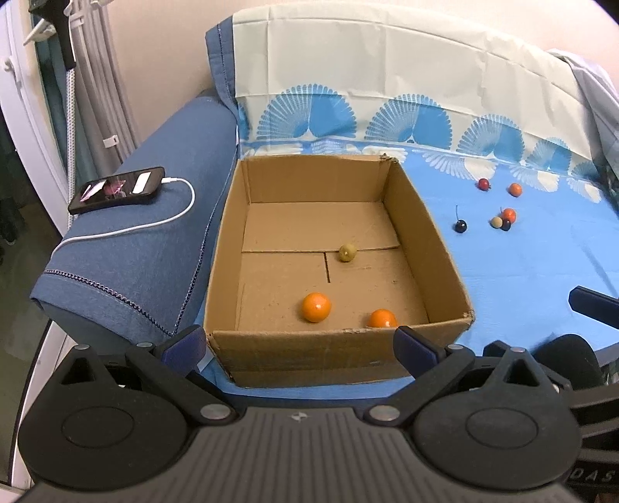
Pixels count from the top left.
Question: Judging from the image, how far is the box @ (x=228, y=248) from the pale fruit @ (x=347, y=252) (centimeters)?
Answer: 18.0 centimeters

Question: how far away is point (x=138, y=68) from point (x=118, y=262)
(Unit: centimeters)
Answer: 90.4 centimeters

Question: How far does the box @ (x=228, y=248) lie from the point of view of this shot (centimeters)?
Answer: 38.1 centimeters

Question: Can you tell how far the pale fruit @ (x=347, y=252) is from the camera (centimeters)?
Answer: 44.2 centimeters

